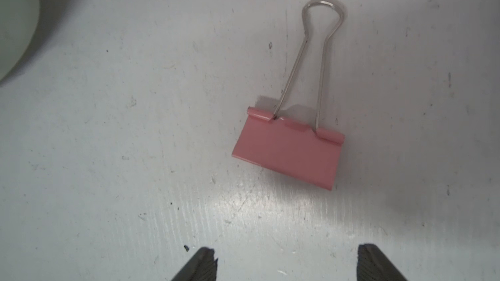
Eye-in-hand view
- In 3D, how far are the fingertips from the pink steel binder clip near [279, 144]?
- 1.7 in from the fingertips.
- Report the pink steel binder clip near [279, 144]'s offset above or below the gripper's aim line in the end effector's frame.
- Move 1.2 in up.
